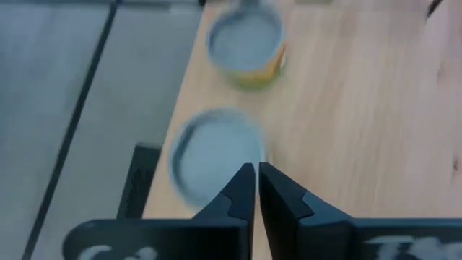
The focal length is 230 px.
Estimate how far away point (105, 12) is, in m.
1.540
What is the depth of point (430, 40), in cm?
17.1
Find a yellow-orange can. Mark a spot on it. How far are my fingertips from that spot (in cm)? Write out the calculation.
Where the fingertips would meet: at (254, 173), depth ≈ 11.0 cm
Yellow-orange can: at (246, 44), depth ≈ 18.0 cm
Forward = object depth - fingertip depth = 18.0 - 11.0 = 7.0 cm
Right of the fingertips ≈ 0.0 cm
Down from the fingertips ≈ -8.7 cm
Straight-line distance = √(forward² + right² + down²) = √(7.0² + 0.0² + (-8.7)²) = 11.2 cm
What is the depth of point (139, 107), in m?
1.313
